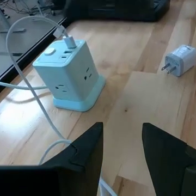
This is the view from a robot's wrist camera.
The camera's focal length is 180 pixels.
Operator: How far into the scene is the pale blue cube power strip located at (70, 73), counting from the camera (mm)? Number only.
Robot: 243
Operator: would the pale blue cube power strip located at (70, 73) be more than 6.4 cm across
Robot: yes
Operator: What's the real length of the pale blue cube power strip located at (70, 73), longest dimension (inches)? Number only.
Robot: 4.7
